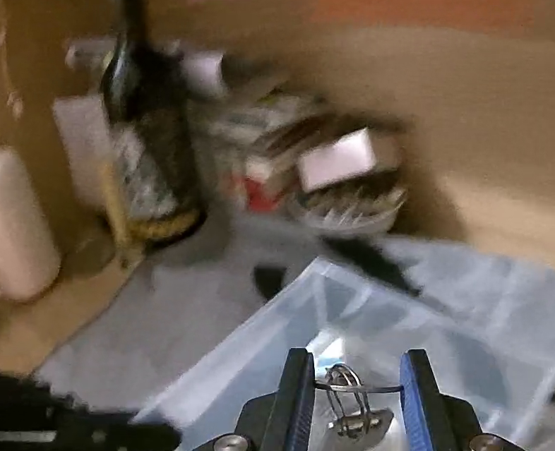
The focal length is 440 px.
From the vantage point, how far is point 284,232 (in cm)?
40.3

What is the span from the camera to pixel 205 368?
0.731 ft

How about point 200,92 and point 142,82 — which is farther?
point 200,92

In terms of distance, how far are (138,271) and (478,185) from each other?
333 millimetres

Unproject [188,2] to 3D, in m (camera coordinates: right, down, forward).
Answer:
(-0.121, -0.278, 0.490)

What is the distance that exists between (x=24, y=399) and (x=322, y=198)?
0.301m

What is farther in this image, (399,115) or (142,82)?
(399,115)

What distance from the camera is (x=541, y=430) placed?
0.217 meters

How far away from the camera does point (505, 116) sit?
34.0 centimetres

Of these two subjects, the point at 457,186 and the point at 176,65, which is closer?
the point at 176,65

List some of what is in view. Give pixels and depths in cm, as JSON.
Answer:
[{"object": "bin", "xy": [476, 369], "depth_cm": 22.1}]

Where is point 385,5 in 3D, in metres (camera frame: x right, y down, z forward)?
(0.091, -0.205, 0.358)

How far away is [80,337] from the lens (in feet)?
1.158

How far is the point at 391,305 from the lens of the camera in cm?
24.1

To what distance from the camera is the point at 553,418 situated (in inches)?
8.73

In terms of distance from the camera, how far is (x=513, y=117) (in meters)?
0.336

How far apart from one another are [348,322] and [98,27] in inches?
17.93

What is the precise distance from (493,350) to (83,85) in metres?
0.509
